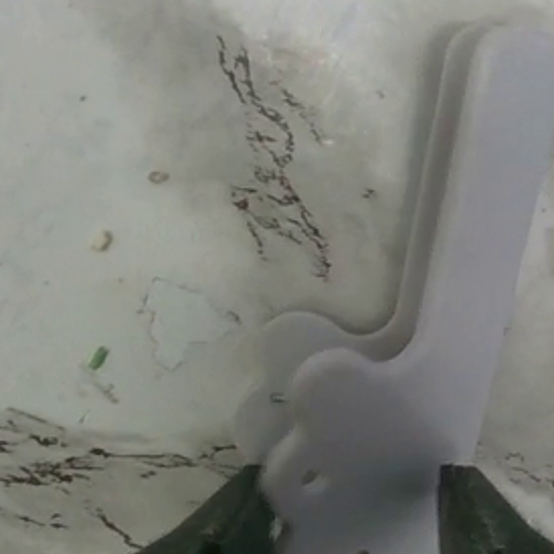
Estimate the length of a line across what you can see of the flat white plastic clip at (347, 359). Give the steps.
Actual size: about 4.5 cm
Endpoints: (265, 339), (489, 395)
Apparent size = sqrt((489 - 265)^2 + (395 - 339)^2) = 231 px
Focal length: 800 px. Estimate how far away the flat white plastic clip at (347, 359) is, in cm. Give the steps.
Distance from the camera = focal length * actual size / apparent size = 800 * 4.5 / 231 = 15.6 cm
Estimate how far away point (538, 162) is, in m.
0.14
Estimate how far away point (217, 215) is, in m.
0.14
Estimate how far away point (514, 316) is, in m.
0.16
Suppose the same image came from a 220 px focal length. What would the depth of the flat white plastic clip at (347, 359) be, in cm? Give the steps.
Distance from the camera = focal length * actual size / apparent size = 220 * 4.5 / 231 = 4.3 cm
